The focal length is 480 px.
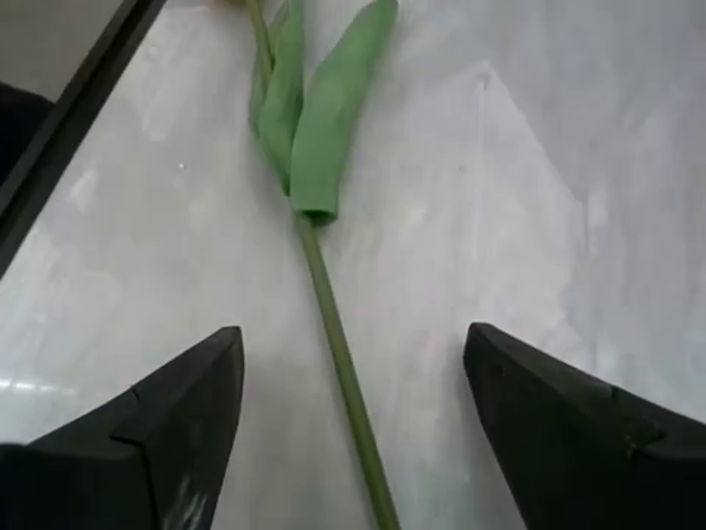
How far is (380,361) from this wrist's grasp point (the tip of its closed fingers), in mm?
10

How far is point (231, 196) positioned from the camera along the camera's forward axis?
140 mm

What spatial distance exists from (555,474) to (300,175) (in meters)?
0.090

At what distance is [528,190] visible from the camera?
0.453ft

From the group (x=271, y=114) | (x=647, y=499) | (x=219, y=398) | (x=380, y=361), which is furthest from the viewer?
(x=271, y=114)

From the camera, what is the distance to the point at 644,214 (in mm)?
133

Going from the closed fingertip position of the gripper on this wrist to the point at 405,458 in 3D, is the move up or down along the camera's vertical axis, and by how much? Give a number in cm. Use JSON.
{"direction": "down", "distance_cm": 2.4}

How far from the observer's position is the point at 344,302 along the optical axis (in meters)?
0.124

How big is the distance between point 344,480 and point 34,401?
0.263ft

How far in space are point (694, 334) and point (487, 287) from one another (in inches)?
1.88

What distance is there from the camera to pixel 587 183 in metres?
0.139

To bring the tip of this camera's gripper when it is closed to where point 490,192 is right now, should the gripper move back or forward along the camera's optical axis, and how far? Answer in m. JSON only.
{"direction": "forward", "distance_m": 0.029}

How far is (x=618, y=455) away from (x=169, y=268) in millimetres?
110

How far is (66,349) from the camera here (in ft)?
0.390

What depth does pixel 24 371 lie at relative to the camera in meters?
0.116

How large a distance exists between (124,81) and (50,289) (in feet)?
0.268

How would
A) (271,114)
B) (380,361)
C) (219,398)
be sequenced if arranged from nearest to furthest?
(219,398), (380,361), (271,114)

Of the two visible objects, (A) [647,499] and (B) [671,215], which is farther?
(B) [671,215]

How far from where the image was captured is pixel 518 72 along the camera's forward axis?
15.9 centimetres

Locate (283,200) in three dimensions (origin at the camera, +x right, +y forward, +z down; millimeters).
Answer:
(-21, 139, -19)

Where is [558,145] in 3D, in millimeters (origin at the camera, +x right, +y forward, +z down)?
(60, 145, -35)

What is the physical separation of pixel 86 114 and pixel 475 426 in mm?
157

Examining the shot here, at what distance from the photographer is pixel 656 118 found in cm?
14.8

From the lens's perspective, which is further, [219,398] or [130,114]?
[130,114]

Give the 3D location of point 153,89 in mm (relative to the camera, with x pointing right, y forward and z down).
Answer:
(-70, 161, -62)

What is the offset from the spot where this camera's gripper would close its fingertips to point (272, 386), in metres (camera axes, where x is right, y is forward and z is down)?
(-0.021, 0.004, 0.010)
